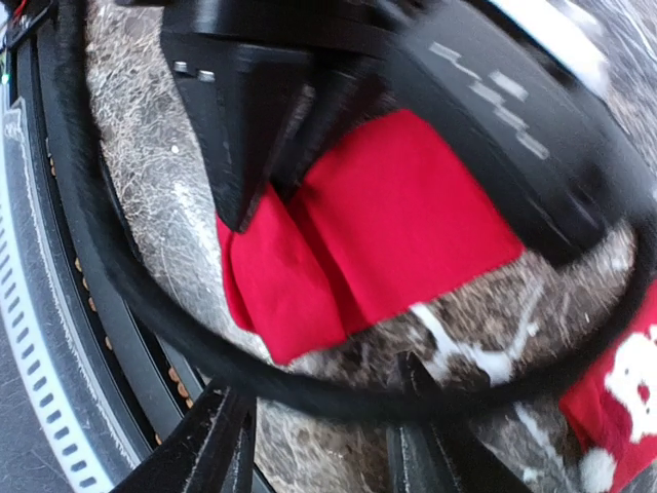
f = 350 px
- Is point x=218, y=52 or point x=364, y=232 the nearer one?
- point x=218, y=52
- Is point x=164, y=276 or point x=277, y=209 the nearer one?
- point x=277, y=209
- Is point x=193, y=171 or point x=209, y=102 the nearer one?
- point x=209, y=102
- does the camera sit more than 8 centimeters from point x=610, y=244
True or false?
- true
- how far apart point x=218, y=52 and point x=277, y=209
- about 6.1 centimeters
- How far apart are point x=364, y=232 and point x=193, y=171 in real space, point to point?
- about 8.9 centimeters
